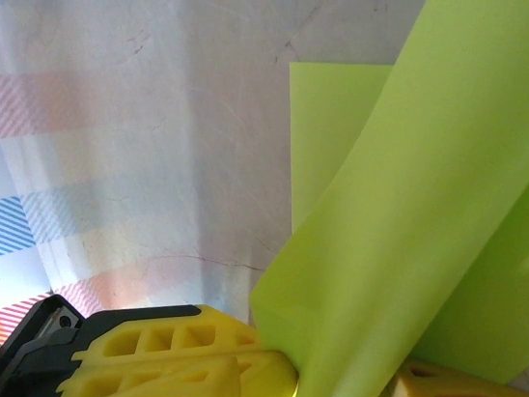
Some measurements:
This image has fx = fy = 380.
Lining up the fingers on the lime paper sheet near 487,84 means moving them 1.0 in to the right and 2.7 in up.
